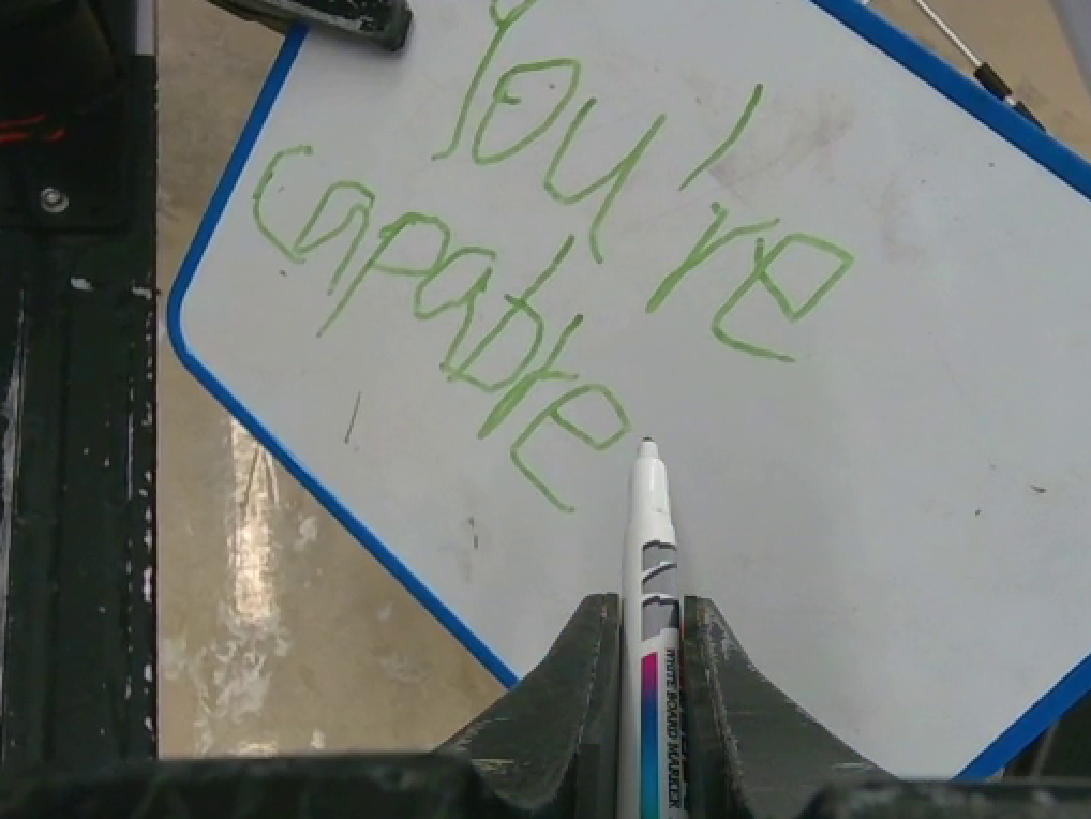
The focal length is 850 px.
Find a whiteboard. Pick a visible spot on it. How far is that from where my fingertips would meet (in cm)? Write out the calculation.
Where the fingertips would meet: pixel (654, 616), depth ~ 14.9 cm
Whiteboard: pixel (972, 414), depth ~ 21.6 cm
Forward = object depth - fingertip depth = 21.6 - 14.9 = 6.7 cm
Right of the fingertips ~ 8.1 cm
Down from the fingertips ~ -4.4 cm
Distance = sqrt(forward**2 + right**2 + down**2) = sqrt(6.7**2 + 8.1**2 + (-4.4)**2) = 11.4 cm
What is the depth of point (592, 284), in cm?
24.3
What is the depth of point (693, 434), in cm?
23.9
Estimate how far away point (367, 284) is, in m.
0.266
